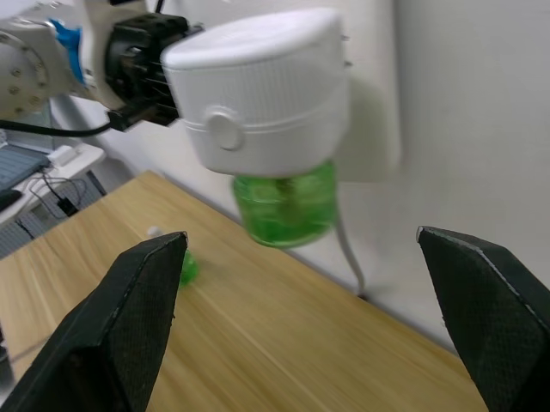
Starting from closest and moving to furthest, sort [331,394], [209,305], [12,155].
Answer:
[331,394] < [209,305] < [12,155]

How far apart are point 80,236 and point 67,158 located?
39.7 centimetres

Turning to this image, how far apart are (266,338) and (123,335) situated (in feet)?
0.941

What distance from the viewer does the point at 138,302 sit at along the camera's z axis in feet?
0.223

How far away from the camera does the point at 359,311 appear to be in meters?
0.326

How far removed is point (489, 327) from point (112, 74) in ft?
0.668

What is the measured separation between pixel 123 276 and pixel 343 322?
0.945 feet

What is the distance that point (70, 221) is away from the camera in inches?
23.25

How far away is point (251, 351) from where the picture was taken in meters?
0.321

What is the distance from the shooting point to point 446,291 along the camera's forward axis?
8.7 cm

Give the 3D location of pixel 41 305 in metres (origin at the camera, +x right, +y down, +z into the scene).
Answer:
(-0.312, 0.135, 0.442)

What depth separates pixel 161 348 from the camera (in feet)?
0.261

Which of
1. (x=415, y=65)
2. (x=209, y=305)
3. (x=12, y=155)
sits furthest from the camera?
(x=12, y=155)

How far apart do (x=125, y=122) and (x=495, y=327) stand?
18.2 centimetres

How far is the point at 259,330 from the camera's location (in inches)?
13.20

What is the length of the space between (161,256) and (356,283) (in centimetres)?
29.9

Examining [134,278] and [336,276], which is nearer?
[134,278]

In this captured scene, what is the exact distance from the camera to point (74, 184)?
813mm

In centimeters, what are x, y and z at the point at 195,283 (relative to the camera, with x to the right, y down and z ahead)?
(-9.4, 9.2, 39.4)

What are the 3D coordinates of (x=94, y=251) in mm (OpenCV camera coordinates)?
(-272, 71, 502)

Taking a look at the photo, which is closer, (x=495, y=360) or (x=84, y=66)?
(x=495, y=360)

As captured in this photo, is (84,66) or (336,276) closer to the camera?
(84,66)

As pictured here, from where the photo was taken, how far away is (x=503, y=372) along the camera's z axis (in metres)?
0.066
